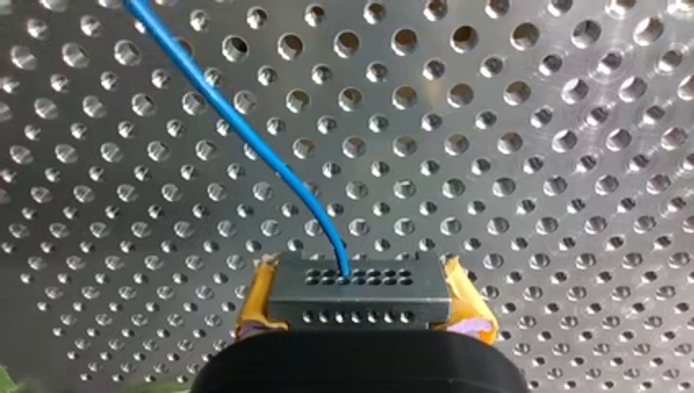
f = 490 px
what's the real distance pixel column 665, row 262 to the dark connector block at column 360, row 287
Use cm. Approximately 17.6 centimetres
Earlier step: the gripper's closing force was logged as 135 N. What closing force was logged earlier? 135 N
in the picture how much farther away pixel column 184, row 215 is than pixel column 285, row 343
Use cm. Approximately 14.0 centimetres
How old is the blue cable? I can't tell the cable's age from the photo.
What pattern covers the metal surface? Rows of round holes
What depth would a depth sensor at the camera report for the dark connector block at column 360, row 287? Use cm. Approximately 11.4 centimetres
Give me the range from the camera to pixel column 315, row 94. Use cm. Approximately 18.4 centimetres
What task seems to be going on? A wire seems to be getting plugged into, or pulled out of, a block with holes.
